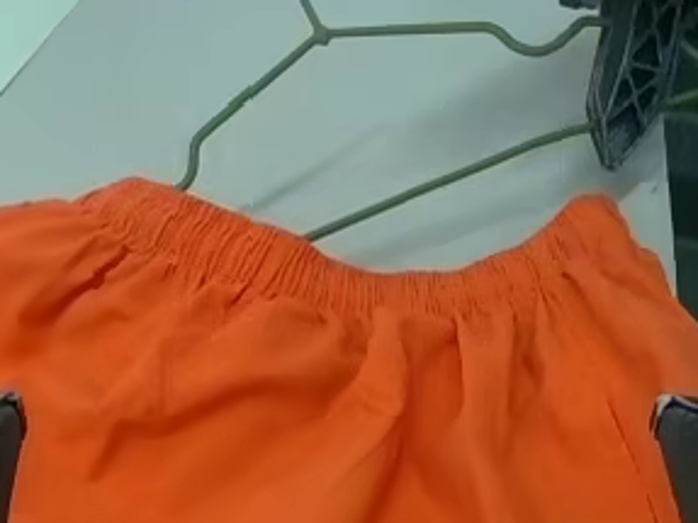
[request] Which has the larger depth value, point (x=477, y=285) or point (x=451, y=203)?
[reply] Point (x=451, y=203), by depth.
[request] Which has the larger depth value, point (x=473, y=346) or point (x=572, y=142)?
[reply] Point (x=572, y=142), by depth.
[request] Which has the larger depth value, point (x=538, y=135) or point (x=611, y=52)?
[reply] Point (x=538, y=135), by depth.
